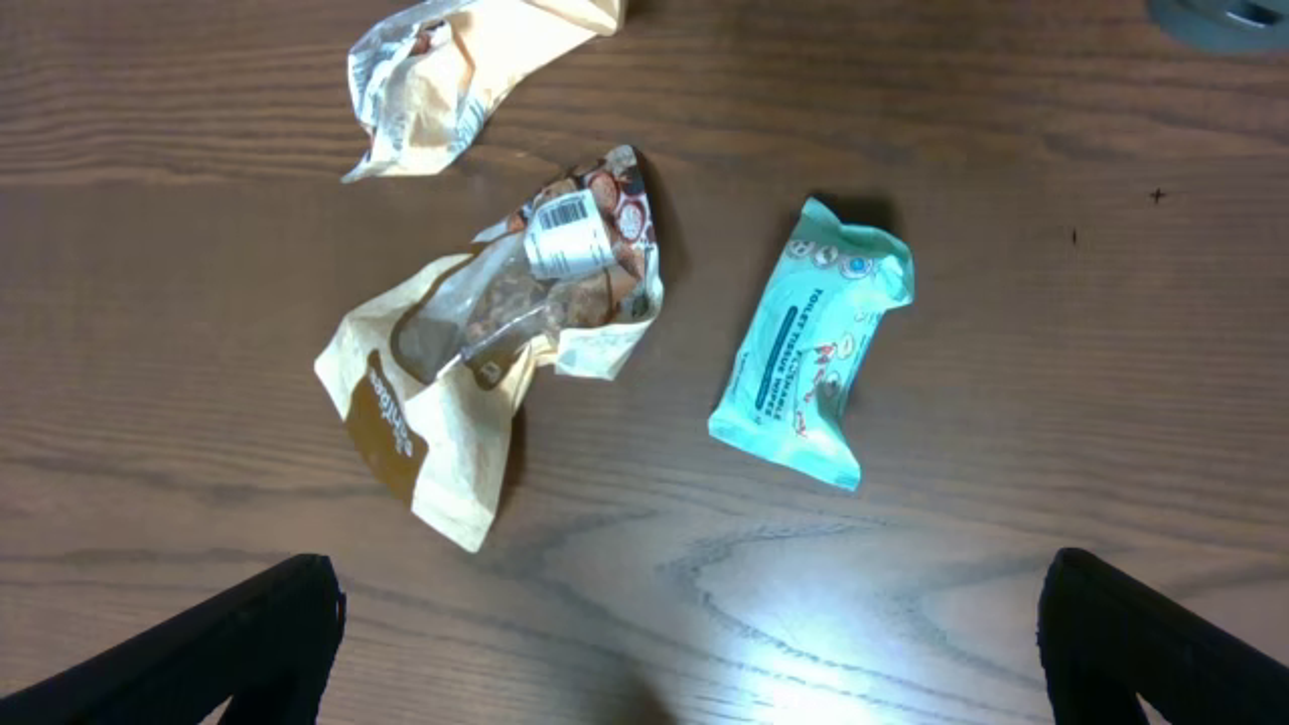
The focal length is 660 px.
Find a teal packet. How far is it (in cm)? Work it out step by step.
Pixel: (842, 272)
Edge pixels: (779, 462), (878, 230)
Span in pixels = √((878 − 779)² + (462 − 230)²) = 252 px
Physical span ≈ 11.2 cm
Distance = focal length × physical span ÷ span in pixels = 660 × 11.2 ÷ 252 = 29.3 cm
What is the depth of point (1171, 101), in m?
0.29
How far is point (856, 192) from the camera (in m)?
0.32
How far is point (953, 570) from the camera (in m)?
0.32
